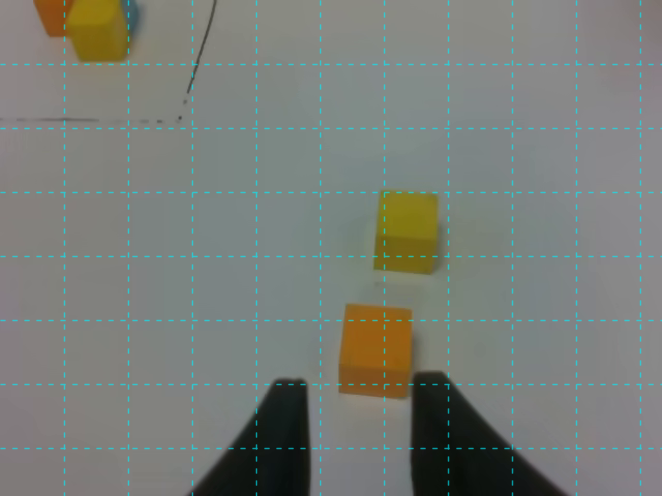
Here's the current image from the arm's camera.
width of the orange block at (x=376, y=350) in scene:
1.6 inches
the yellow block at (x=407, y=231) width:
1.6 inches
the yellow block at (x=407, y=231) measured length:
2.2 inches
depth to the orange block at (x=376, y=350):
14.3 inches
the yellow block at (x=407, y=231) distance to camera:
16.3 inches
